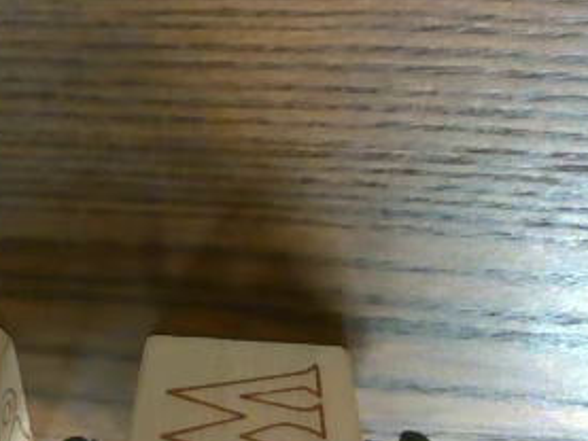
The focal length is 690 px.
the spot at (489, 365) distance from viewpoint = 10.6 cm
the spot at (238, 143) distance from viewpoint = 8.5 cm
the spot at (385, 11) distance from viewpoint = 7.8 cm
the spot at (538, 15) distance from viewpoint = 7.9 cm
